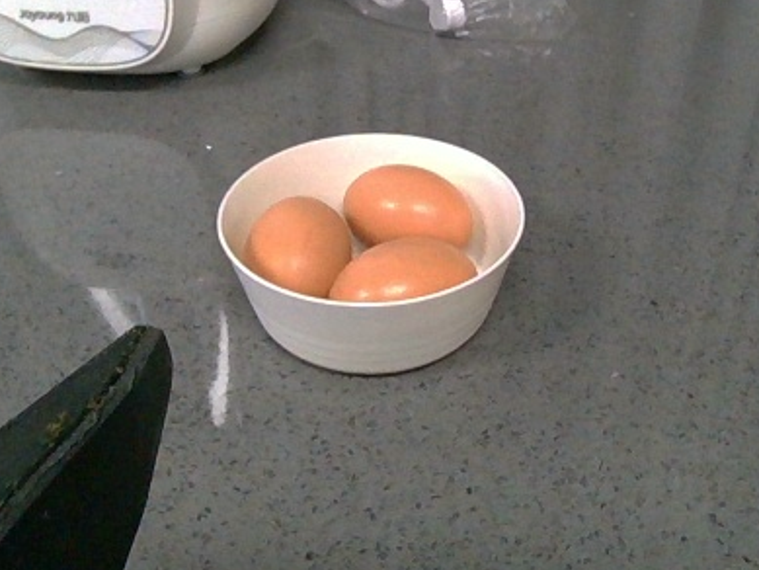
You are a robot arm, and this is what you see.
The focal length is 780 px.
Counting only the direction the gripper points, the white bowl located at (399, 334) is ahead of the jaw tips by 0.132 m.
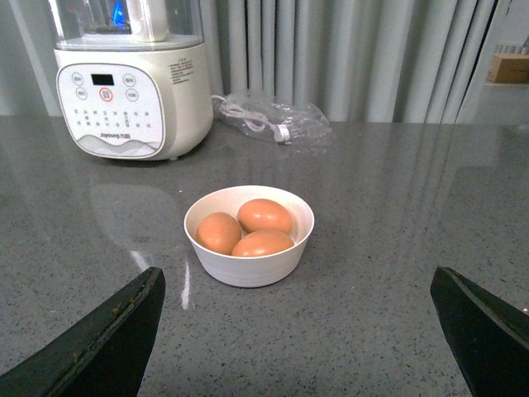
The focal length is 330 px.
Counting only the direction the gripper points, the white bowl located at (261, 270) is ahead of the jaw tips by 0.132 m.
